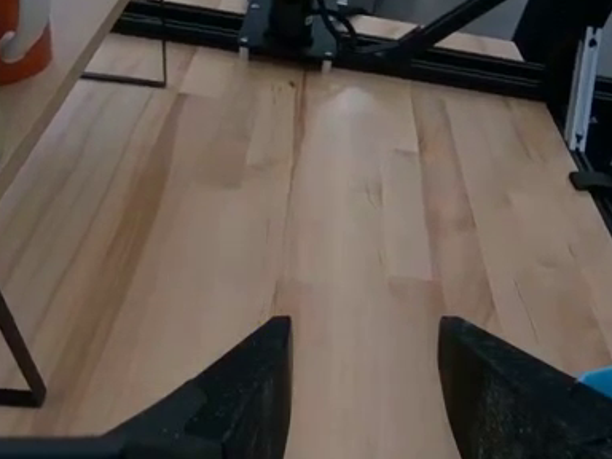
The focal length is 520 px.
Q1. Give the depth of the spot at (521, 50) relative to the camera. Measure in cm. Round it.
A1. It's roughly 80 centimetres from the lens.

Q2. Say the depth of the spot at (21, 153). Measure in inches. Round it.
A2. About 11 inches from the camera.

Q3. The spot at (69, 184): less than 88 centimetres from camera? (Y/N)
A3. Y

